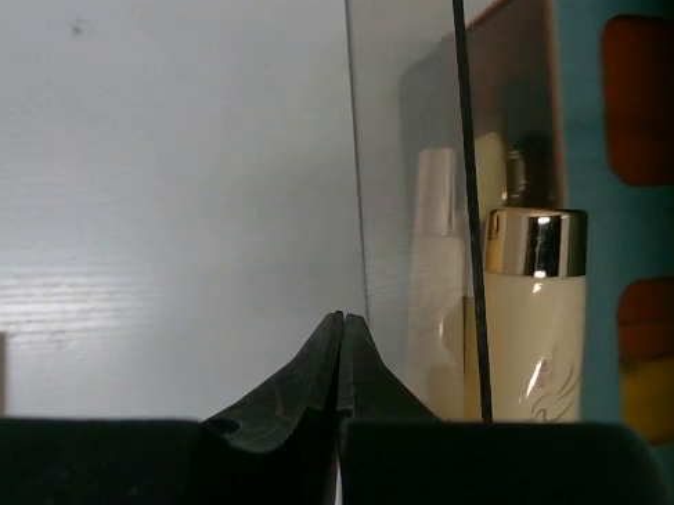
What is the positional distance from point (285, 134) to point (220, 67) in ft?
0.180

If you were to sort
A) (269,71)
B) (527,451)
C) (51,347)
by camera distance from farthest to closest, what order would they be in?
(269,71) → (51,347) → (527,451)

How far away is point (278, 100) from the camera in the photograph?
13.35 inches

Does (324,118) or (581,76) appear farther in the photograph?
(324,118)

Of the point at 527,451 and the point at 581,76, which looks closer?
the point at 527,451

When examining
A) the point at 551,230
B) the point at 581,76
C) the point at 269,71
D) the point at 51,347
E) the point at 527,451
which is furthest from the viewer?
the point at 269,71

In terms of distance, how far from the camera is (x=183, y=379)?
319mm

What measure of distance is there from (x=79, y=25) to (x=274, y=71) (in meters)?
0.110

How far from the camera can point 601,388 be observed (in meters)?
0.209

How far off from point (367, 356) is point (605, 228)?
0.481 ft

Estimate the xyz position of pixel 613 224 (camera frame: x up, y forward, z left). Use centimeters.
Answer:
(1.1, 21.2, -11.1)

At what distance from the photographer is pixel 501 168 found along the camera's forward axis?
0.814 ft

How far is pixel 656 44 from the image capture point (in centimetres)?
22.1

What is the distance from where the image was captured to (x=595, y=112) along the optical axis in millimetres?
212

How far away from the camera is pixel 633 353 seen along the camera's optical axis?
21.4cm

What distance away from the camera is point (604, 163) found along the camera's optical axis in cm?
21.3

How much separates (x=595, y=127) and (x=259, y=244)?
0.198 metres

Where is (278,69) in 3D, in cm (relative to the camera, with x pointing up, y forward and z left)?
(11.3, 33.9, 3.6)

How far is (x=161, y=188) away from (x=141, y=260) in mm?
43

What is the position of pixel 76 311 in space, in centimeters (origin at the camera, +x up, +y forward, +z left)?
(-3.3, 30.4, 14.3)

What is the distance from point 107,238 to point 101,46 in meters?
0.108

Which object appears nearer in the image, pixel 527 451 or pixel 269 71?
pixel 527 451

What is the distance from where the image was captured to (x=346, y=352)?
113 millimetres
